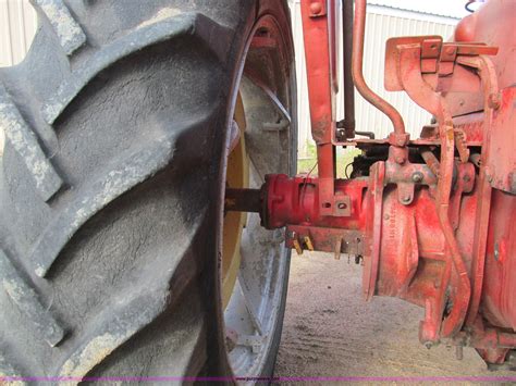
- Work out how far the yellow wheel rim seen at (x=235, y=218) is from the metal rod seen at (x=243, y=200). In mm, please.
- The distance is about 398 millimeters.
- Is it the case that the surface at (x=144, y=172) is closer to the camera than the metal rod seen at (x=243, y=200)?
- yes
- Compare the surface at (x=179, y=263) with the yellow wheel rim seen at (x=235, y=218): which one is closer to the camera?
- the surface at (x=179, y=263)
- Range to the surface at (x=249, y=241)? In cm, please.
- Depth: 244.6 centimeters.
